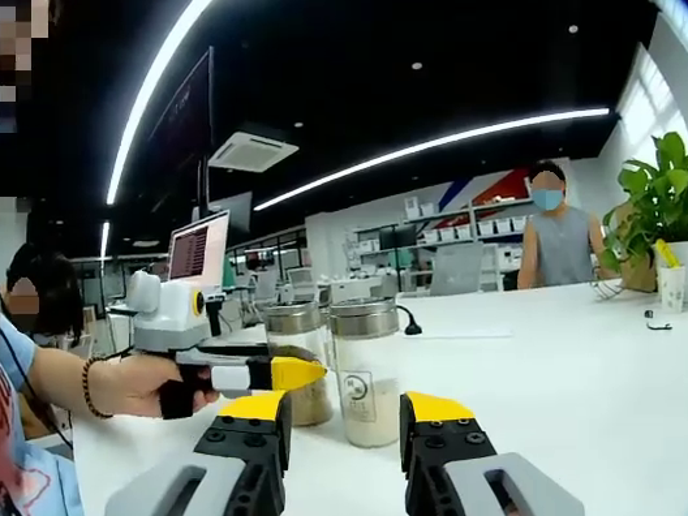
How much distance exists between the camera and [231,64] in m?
1.77

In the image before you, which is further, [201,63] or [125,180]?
[125,180]

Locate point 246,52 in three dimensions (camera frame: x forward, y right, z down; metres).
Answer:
(1.685, -0.796, -1.695)

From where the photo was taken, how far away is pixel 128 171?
2862 mm

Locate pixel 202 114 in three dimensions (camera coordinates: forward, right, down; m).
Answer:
(0.594, -0.379, -0.391)

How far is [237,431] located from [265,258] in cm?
530.8

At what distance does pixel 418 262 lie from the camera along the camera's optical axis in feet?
18.47

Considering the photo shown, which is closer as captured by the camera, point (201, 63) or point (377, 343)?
point (377, 343)

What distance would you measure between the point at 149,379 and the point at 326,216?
18.708ft

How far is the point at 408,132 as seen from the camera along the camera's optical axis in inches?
137.07

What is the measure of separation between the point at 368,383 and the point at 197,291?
18.5cm

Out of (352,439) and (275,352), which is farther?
(275,352)

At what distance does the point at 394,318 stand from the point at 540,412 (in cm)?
17.1

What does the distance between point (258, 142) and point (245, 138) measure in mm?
189

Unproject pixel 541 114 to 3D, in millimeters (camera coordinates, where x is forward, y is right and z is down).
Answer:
(2506, 2534, -1907)

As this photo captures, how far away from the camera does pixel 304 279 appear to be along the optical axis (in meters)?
4.08

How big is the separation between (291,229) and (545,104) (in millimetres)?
5477

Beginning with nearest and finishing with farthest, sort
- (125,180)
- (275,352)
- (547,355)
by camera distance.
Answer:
(275,352) < (547,355) < (125,180)

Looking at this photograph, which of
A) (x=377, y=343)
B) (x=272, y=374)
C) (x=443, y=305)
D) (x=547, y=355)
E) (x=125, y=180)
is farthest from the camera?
(x=125, y=180)

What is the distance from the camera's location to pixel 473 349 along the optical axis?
1.280 ft

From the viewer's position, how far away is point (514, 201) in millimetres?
4173

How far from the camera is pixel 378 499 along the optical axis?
0.12 meters

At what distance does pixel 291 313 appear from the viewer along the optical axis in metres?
0.24
